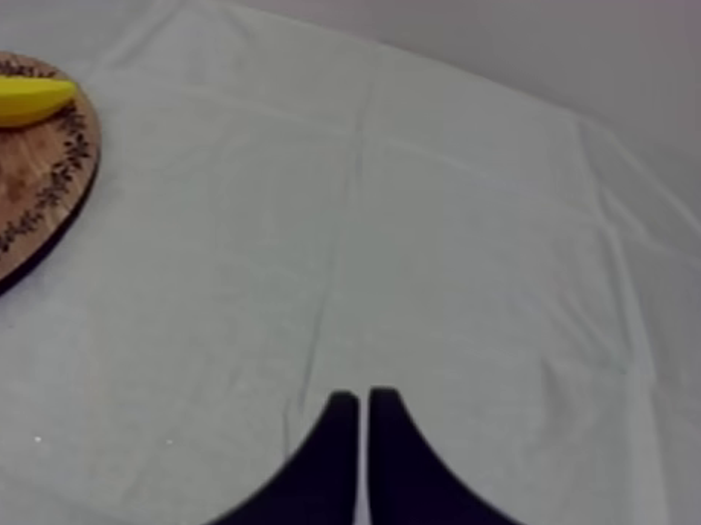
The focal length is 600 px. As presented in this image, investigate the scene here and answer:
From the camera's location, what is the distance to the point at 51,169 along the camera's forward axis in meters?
0.358

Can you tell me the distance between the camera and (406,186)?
0.438 m

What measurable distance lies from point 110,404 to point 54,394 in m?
0.030

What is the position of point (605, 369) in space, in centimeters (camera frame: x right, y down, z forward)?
(16.2, 6.8, 34.9)

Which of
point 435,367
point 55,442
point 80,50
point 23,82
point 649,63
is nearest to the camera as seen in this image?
point 55,442

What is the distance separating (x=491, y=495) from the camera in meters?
0.274

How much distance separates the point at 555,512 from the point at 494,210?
0.240m

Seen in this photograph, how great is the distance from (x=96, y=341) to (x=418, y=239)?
0.712 ft

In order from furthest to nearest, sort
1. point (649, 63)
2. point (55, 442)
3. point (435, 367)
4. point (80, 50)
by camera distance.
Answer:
1. point (649, 63)
2. point (80, 50)
3. point (435, 367)
4. point (55, 442)

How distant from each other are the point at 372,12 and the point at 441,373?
0.426m

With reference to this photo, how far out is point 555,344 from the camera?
0.355 meters

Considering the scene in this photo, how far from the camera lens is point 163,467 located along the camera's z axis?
0.253 metres

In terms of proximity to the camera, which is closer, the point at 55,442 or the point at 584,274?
the point at 55,442

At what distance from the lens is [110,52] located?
48.7 cm

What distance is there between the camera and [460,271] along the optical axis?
0.384 meters

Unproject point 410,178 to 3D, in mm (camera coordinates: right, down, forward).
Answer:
(45, -64, 445)

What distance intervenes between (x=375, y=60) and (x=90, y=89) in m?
0.283

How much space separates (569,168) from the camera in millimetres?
519

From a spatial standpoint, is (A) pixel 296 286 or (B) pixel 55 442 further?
(A) pixel 296 286

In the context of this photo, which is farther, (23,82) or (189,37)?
(189,37)

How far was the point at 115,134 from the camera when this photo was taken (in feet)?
1.341

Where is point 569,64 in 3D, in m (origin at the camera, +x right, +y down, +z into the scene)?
(0.232, -0.215, 0.581)

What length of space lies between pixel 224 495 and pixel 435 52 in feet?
1.674
